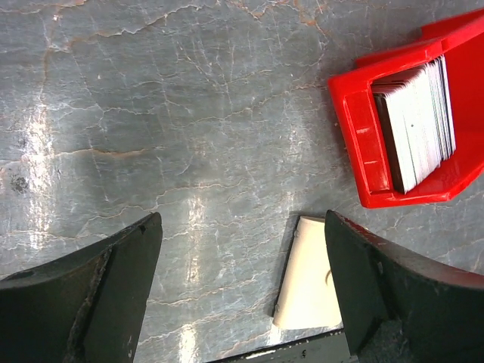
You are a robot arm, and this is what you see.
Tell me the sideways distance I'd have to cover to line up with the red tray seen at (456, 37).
146mm right

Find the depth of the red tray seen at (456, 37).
approx. 201mm

